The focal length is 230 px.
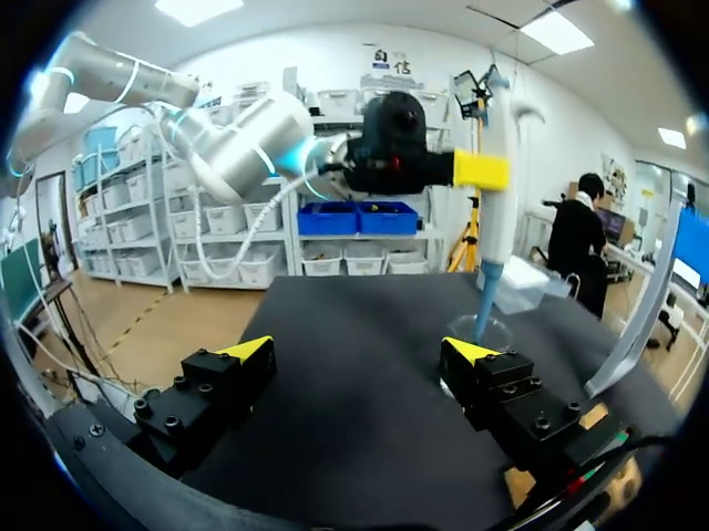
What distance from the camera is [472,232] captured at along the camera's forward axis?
5.185 feet

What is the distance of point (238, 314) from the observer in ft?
5.17

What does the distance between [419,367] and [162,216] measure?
262.7 cm

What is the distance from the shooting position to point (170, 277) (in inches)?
70.25

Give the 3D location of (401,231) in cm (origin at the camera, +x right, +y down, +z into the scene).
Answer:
(29.8, -19.1, 162.7)

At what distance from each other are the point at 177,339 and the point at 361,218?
159.7cm

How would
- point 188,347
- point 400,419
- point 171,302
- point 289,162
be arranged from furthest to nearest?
point 171,302, point 188,347, point 289,162, point 400,419

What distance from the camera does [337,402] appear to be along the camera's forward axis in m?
0.22

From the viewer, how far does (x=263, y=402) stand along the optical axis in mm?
209

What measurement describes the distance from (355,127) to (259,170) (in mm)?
1740

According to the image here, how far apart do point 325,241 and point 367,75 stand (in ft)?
5.27

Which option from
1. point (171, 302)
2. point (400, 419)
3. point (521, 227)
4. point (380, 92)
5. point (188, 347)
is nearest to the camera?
point (400, 419)

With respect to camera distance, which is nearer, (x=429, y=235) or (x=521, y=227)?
(x=429, y=235)

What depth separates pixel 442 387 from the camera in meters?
0.23

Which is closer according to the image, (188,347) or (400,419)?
(400,419)

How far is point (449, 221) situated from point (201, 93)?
9.070ft

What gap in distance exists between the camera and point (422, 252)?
7.281ft

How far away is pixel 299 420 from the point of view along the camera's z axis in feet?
0.64

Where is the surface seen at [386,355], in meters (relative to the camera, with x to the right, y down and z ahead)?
(0.036, 0.129, 0.292)

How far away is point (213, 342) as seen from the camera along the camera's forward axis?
126.6cm

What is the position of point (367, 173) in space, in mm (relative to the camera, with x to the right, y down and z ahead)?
(8, -84, 220)

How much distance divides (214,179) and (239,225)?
169.2 cm

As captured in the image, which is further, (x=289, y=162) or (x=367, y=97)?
(x=367, y=97)
